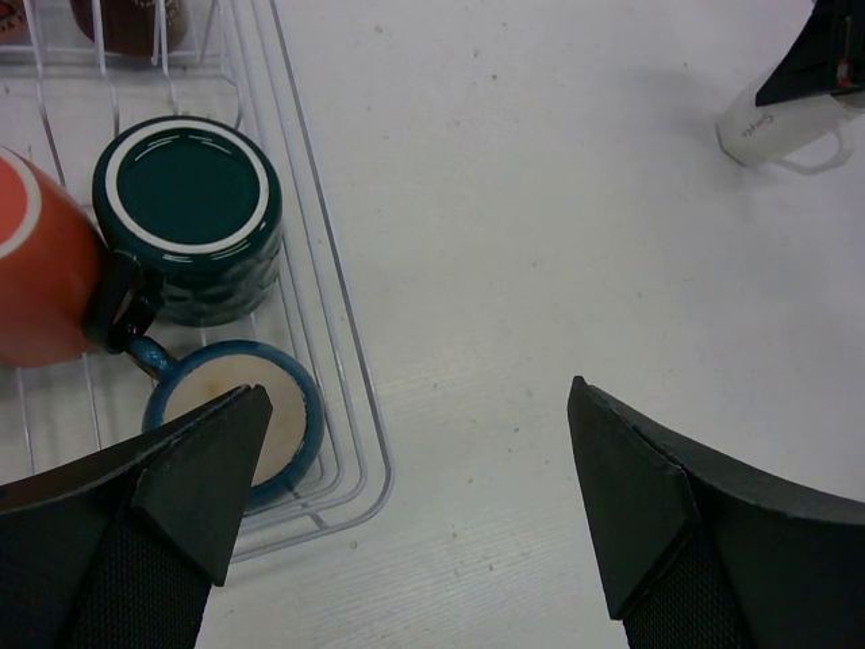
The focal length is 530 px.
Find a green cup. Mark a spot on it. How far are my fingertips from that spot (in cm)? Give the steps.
Where the fingertips would meet: at (411, 416), depth ≈ 14.8 cm
Green cup: at (189, 203), depth ≈ 23.8 cm
Ahead = object depth - fingertip depth = 23.8 - 14.8 = 9.0 cm
Right of the fingertips ≈ -10.6 cm
Down from the fingertips ≈ -8.1 cm
Total distance = sqrt(ahead^2 + right^2 + down^2) = sqrt(9.0^2 + (-10.6)^2 + (-8.1)^2) = 16.1 cm
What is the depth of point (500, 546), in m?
0.342
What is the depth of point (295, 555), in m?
0.303
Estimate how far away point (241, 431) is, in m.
0.135
